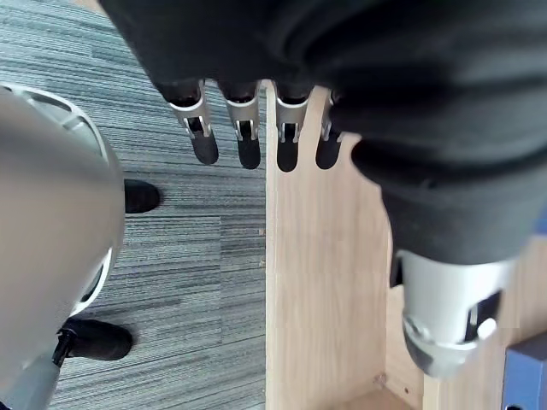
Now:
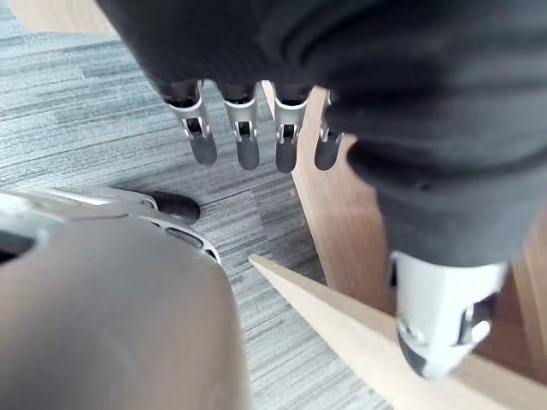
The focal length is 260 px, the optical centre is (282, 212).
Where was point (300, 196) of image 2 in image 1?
[267, 236]
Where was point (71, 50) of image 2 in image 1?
[88, 26]
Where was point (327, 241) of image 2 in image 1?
[277, 290]
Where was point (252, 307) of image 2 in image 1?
[179, 334]
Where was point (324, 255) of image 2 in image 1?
[270, 302]
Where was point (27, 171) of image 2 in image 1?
out of view
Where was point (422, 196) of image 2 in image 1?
on the gripper
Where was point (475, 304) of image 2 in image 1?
on the gripper
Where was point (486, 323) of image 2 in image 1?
on the gripper
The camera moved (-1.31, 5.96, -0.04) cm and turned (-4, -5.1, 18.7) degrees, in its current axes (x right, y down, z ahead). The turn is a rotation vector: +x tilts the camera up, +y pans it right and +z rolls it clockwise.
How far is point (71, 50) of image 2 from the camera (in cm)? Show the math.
Same point in image 1: (88, 26)
Lens distortion: small
Corrected for the turn = (88, 26) rotated by (4, 5.1, -18.7) degrees = (65, 80)
Parallax in y = 80 - 50 = 30 px
Pixels from centre = 80 - 212 = -132 px
Depth = (focal length * move down - pixels from centre * move ahead) / parallax = (260 * 5.96 - (-132) * (-0.04)) / 30 = (1549.6 - 5.28) / 30 = 1544.32 / 30 = 51.5 cm
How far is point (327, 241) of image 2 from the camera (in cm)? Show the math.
Same point in image 1: (277, 290)
Lens distortion: small
Corrected for the turn = (277, 290) rotated by (4, 5.1, -18.7) degrees = (322, 265)
Parallax in y = 265 - 241 = 24 px
Pixels from centre = 265 - 212 = 53 px
Depth = (focal length * move down - pixels from centre * move ahead) / parallax = (260 * 5.96 - 53 * (-0.04)) / 24 = (1549.6 - (-2.12)) / 24 = 1551.72 / 24 = 64.7 cm
